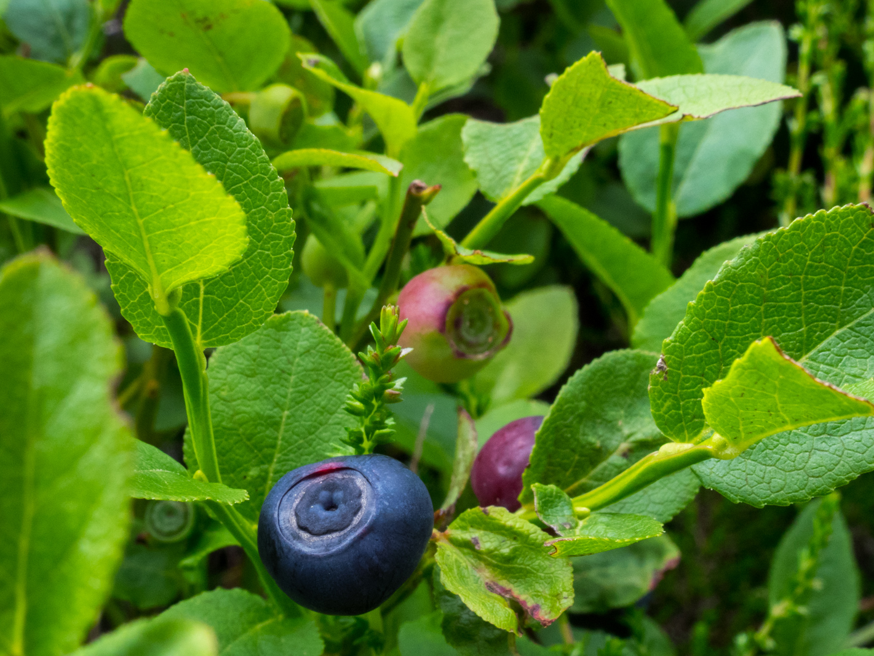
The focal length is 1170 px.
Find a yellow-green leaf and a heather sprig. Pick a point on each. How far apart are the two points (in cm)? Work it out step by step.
Yellow-green leaf: at (139, 193), depth ≈ 5.1 cm
Heather sprig: at (377, 386), depth ≈ 6.4 cm
Gap in the image plane ≈ 1.2 cm
Depth gap = 6.4 - 5.1 = 1.3 cm
Straight-line distance = √(gap in the image plane² + depth gap²) = √(1.2² + 1.3²) = 1.8 cm
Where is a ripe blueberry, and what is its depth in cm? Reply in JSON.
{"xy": [345, 532], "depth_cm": 6.0}
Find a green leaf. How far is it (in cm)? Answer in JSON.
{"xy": [827, 338], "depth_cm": 6.1}
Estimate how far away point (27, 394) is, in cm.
4.2
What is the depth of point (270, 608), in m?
0.07
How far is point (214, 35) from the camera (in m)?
0.08
